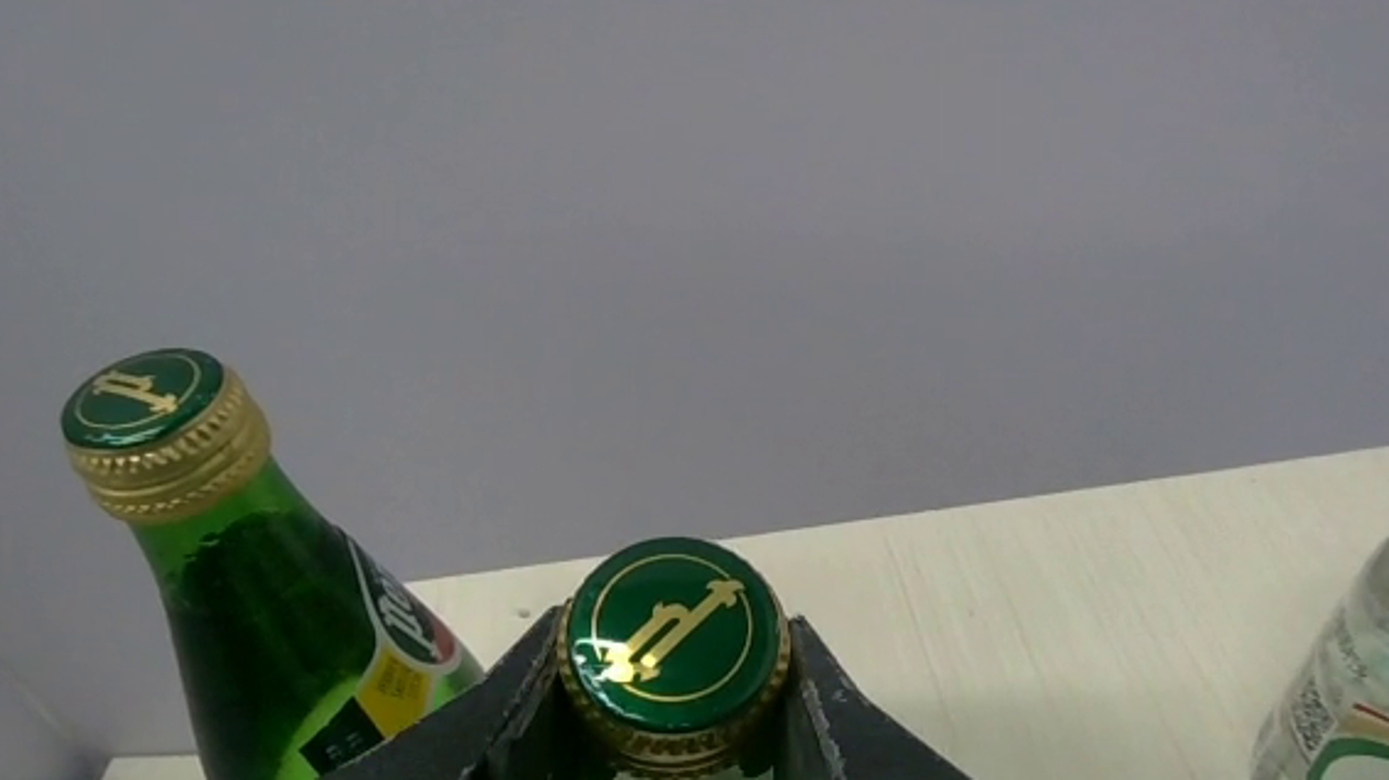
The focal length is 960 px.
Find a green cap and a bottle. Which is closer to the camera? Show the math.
Green cap: pixel (671, 631), depth ≈ 12.3 cm
Bottle: pixel (312, 656), depth ≈ 18.0 cm
Depths: 12.3 < 18.0
Closer to the camera: green cap
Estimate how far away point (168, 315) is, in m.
0.45
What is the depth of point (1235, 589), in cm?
34.1
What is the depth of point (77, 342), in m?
0.46
